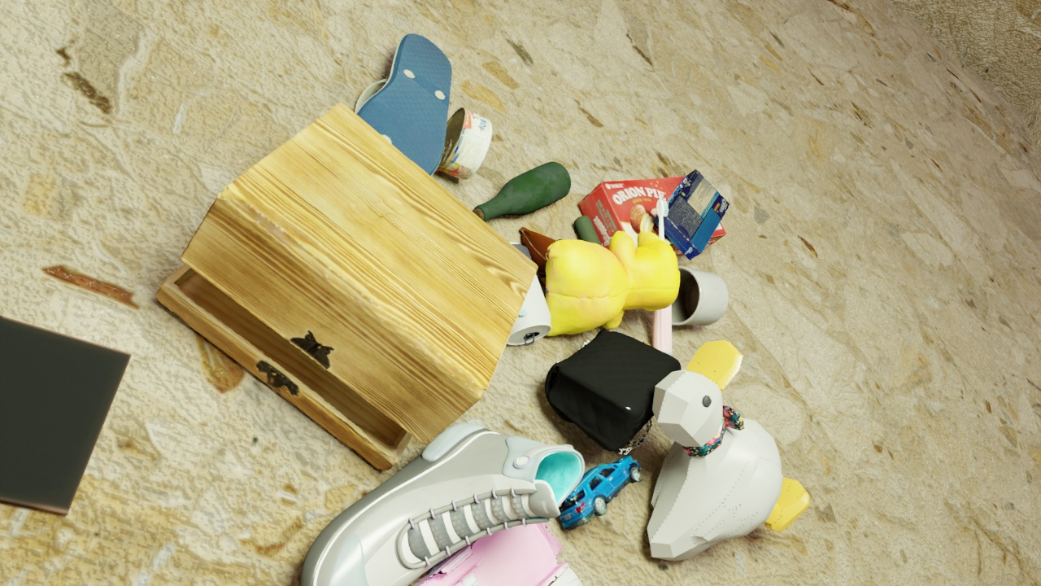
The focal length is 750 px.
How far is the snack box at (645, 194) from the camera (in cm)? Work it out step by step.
Opposite edges: (591, 223), (722, 222)
True size across the line of sight ≈ 19.9 cm
Size in the image = √((722 - 591)² + (223 - 222)²) = 131 px
Distance = focal length × true size / size in the image = 750 × 19.9 / 131 = 113.9 cm
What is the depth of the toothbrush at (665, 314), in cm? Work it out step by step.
Opposite edges: (662, 198), (662, 351)
True size across the line of sight ≈ 21.3 cm
Size in the image = 351 - 198 = 153 px
Distance = focal length × true size / size in the image = 750 × 21.3 / 153 = 104.4 cm
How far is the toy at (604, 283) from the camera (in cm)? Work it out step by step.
Opposite edges: (545, 283), (679, 283)
True size across the line of sight ≈ 17.0 cm
Size in the image = 679 - 545 = 134 px
Distance = focal length × true size / size in the image = 750 × 17.0 / 134 = 95.1 cm
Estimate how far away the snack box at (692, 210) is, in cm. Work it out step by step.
Opposite edges: (714, 187), (671, 243)
True size across the line of sight ≈ 10.6 cm
Size in the image = √((714 - 671)² + (243 - 187)²) = 71 px
Distance = focal length × true size / size in the image = 750 × 10.6 / 71 = 112.0 cm
